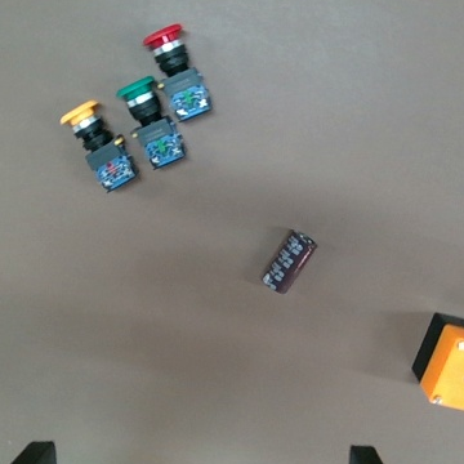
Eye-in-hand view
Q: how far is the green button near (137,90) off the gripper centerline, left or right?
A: 0.078 metres left
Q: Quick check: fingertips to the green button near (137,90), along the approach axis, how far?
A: 0.305 metres
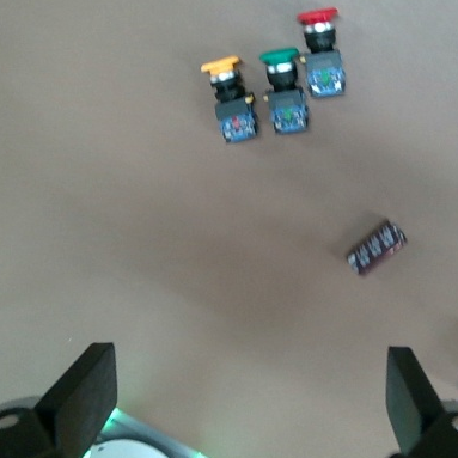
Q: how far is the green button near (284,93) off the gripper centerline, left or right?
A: 0.011 metres right
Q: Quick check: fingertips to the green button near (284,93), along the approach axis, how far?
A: 0.295 metres
